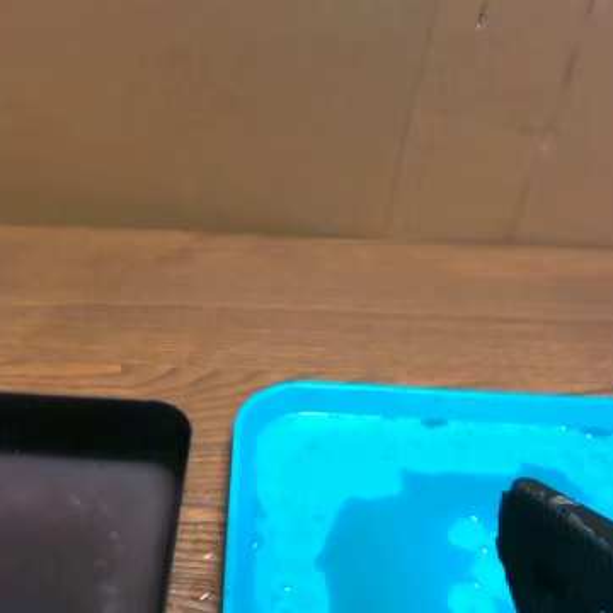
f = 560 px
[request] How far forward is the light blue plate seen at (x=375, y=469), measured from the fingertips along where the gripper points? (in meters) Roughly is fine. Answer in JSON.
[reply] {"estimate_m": 0.17}
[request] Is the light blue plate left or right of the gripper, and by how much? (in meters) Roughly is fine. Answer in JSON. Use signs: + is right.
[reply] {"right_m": 0.08}
